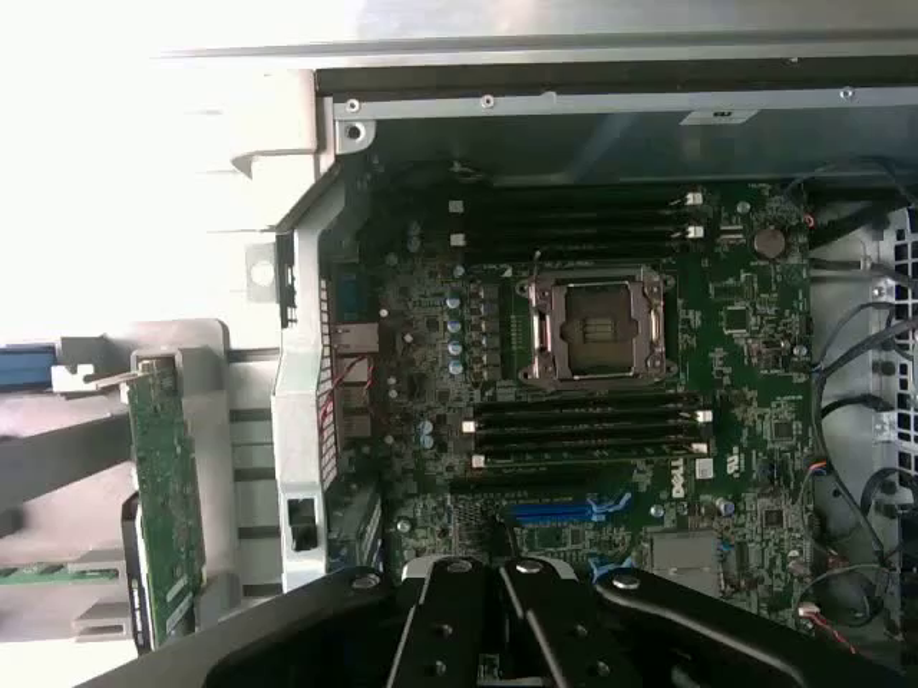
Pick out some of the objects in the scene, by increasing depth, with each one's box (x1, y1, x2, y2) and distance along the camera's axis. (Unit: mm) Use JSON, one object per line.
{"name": "green circuit board card", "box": [128, 366, 204, 648], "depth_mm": 319}
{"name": "black cable", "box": [783, 156, 918, 206], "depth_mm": 333}
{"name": "green computer motherboard", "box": [324, 183, 810, 624], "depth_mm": 359}
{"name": "black cable", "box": [859, 467, 918, 515], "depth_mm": 372}
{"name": "black cable", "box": [809, 198, 908, 249], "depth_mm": 375}
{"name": "black cable", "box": [809, 258, 918, 291], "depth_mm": 379}
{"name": "black cable", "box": [822, 394, 895, 420], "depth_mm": 380}

